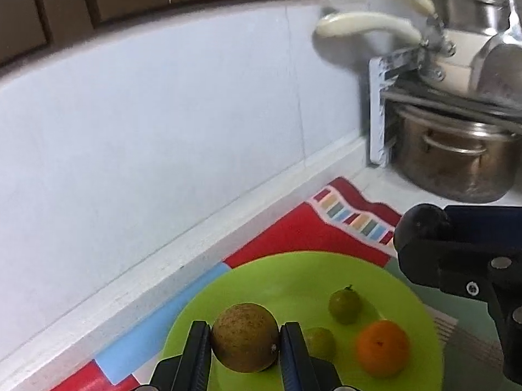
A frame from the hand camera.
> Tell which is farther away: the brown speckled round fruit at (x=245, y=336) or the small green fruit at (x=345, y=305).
That's the small green fruit.
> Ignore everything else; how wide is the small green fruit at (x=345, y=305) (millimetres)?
Roughly 28 millimetres.
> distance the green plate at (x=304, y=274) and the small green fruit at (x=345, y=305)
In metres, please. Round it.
roughly 0.06 metres
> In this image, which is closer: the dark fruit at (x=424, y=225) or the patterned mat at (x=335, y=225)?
The dark fruit sits closer.
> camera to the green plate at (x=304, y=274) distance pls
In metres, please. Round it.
Approximately 0.31 metres.
